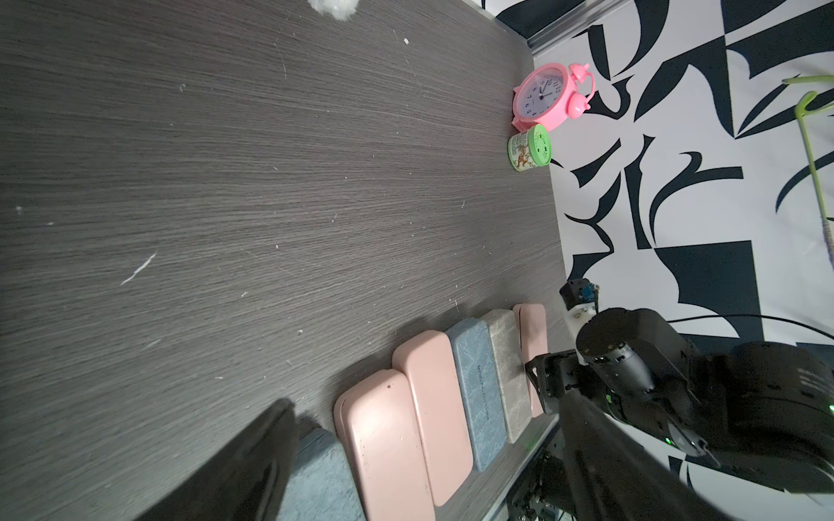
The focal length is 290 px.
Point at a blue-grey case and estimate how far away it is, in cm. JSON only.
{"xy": [467, 335], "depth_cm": 35.5}
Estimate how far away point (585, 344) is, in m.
0.258
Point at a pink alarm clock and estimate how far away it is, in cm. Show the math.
Pixel: (548, 100)
Opposite edges: (553, 63), (553, 128)
Size in pixels = 128 - 63 = 65 px
Physical size ≈ 11.1 cm
Distance from the camera = focal length · physical size / size in pixels = 290 · 11.1 / 65 = 49.5 cm
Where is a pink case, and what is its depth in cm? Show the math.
Pixel: (424, 359)
Opposite edges: (416, 336), (460, 484)
Size in pixels = √((460 - 416)² + (484 - 336)²) = 154 px
Physical size ≈ 16.5 cm
Distance from the camera = focal length · physical size / size in pixels = 290 · 16.5 / 154 = 31.1 cm
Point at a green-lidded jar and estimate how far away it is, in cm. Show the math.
Pixel: (528, 145)
Opposite edges: (507, 153), (550, 142)
Size in pixels = √((550 - 507)² + (153 - 142)²) = 44 px
Physical size ≈ 7.6 cm
Distance from the camera = focal length · physical size / size in pixels = 290 · 7.6 / 44 = 50.1 cm
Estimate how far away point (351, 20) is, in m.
0.320
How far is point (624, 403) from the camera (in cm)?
27.4
